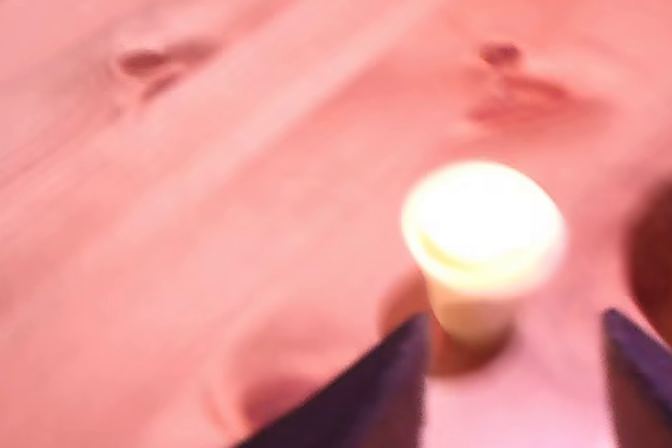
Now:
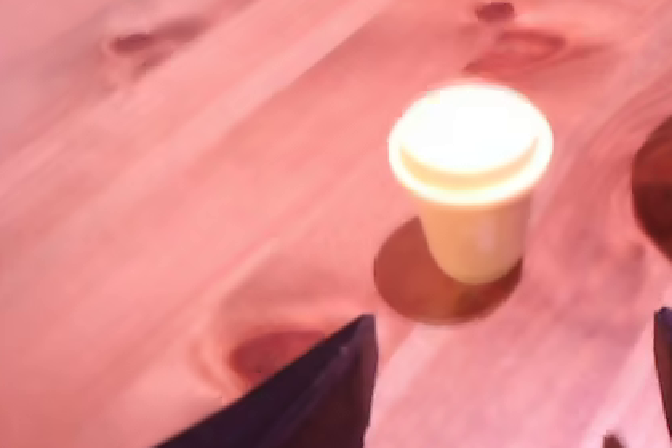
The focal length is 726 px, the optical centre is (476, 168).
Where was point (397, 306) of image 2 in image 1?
hidden
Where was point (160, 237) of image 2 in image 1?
[171, 278]
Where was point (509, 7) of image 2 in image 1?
[515, 51]
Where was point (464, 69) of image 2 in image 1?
[470, 116]
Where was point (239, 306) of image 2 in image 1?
[248, 356]
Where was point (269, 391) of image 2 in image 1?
on the gripper
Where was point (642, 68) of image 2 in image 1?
[640, 128]
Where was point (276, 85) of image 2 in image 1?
[285, 120]
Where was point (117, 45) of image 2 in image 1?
[125, 63]
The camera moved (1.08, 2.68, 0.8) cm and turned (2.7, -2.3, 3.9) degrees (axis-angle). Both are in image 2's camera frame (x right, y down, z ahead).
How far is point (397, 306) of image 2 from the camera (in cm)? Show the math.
Match in image 1: hidden, so can't triangulate
Depth ≈ 17.7 cm
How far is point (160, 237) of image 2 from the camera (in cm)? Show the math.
Match in image 1: (171, 278)
Lens distortion: small
Without the rotation = (171, 278) rotated by (-2.7, 2.3, -3.9) degrees = (211, 331)
Disparity in y = 331 - 237 = 94 px
Pixels from centre = 331 - 168 = 163 px
Depth = (focal length * move down - pixels from centre * move ahead) / disparity = (726 * 2.68 - 163 * 0.8) / 94 = (1945.68 - 130.4) / 94 = 1815.28 / 94 = 19.3 cm
